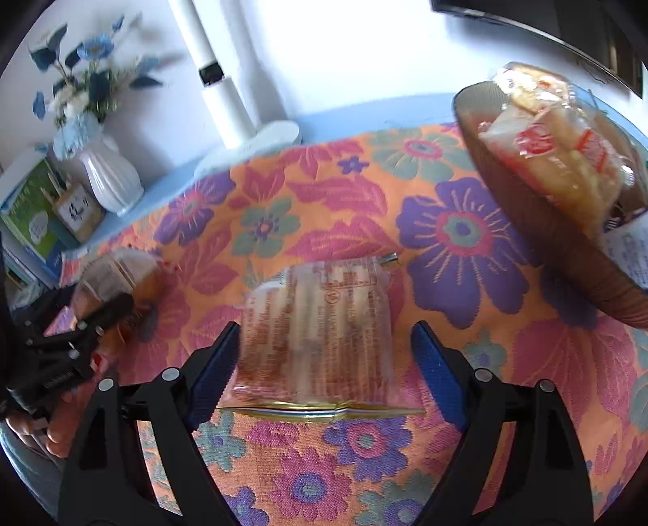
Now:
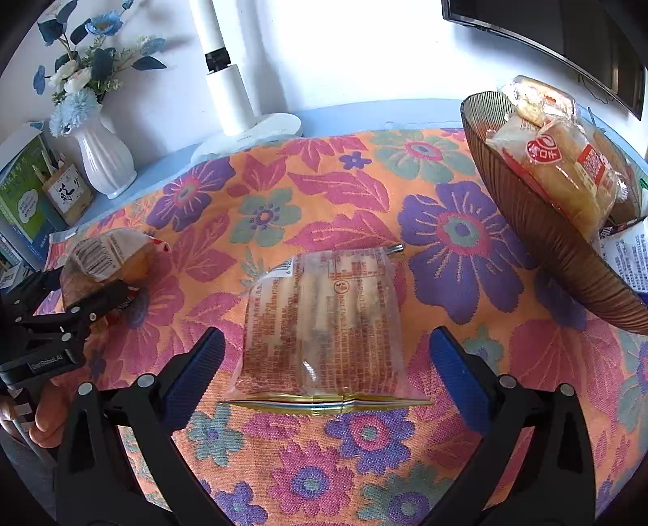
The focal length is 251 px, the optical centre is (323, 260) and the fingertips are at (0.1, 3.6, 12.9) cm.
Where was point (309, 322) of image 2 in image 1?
[300, 331]
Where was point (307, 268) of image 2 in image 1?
[300, 278]
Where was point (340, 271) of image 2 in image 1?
[332, 282]
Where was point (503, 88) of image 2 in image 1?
[495, 78]
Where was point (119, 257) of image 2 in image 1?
[128, 278]
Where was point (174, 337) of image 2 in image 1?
[181, 349]
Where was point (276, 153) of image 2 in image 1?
[274, 163]
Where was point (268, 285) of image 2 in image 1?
[262, 296]
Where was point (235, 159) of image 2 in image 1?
[234, 172]
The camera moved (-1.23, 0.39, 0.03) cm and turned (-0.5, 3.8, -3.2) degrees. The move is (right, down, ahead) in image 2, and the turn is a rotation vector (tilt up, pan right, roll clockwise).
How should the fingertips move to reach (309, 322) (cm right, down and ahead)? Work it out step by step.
Match in image 1: (300, 331)
Lens distortion: small
With the camera's turn undone = (300, 331) rotated by (0.5, -3.8, 3.2) degrees = (279, 327)
Disparity in x = 279 - 309 = -30 px
Pixels from centre = 279 - 323 = -44 px
Depth = (focal length · move right - pixels from centre · move ahead) / disparity = (251 · (-1.23) - (-44) · 0.03) / (-30) = (-308.73 - (-1.32)) / (-30) = -307.41 / (-30) = 10.2 cm
Right of the camera = (x - centre x) · depth / focal length = (309 - 323) · 10.2 / 251 = -0.6 cm
Down from the camera = (y - centre y) · depth / focal length = (322 - 260) · 10.2 / 251 = 2.5 cm
Offset = (right, down, depth) - fingertips = (-0.6, 2.5, 10.2) - (0.1, 3.6, 12.9) = (-0.7, -1.1, -2.7) cm
Between the fingers? maybe
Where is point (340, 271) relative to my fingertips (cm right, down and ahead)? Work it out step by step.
Match in image 1: (332, 282)
Lens distortion: small
With the camera's turn undone = (332, 282) rotated by (0.5, -3.8, 3.2) degrees = (314, 280)
Disparity in x = 314 - 340 = -26 px
Pixels from centre = 314 - 323 = -9 px
Depth = (focal length · move right - pixels from centre · move ahead) / disparity = (251 · (-1.23) - (-9) · 0.03) / (-26) = (-308.73 - (-0.27)) / (-26) = -308.46 / (-26) = 11.9 cm
Right of the camera = (x - centre x) · depth / focal length = (340 - 323) · 11.9 / 251 = 0.8 cm
Down from the camera = (y - centre y) · depth / focal length = (271 - 260) · 11.9 / 251 = 0.5 cm
Offset = (right, down, depth) - fingertips = (0.8, 0.5, 11.9) - (0.1, 3.6, 12.9) = (0.7, -3.1, -1.0) cm
Between the fingers? no
